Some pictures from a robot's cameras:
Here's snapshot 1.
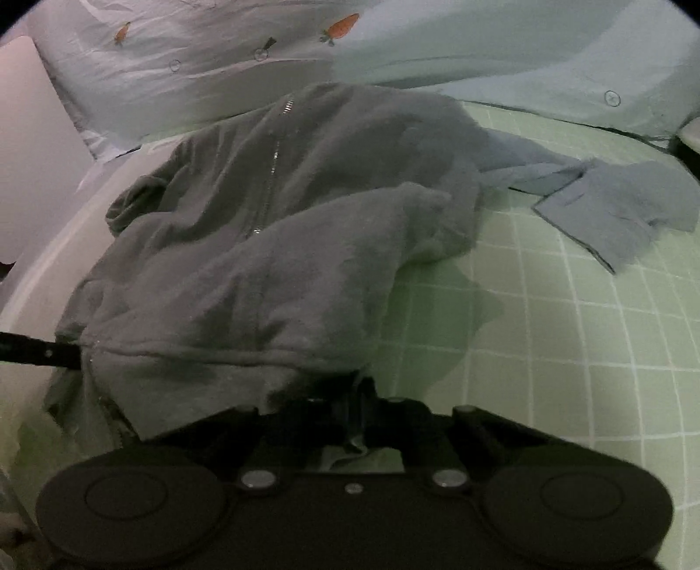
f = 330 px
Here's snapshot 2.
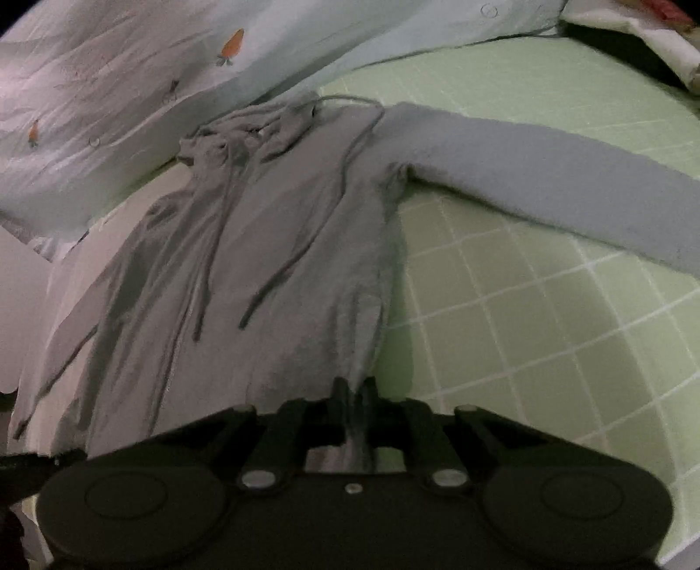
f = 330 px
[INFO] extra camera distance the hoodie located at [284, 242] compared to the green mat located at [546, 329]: 9.7 cm
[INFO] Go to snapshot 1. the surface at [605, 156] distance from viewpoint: 31.8 cm
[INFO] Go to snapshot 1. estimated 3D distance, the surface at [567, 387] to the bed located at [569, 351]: 2.4 cm
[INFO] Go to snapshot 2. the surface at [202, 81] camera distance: 41.3 cm
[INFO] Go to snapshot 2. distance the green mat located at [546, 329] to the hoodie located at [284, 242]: 19.8 cm
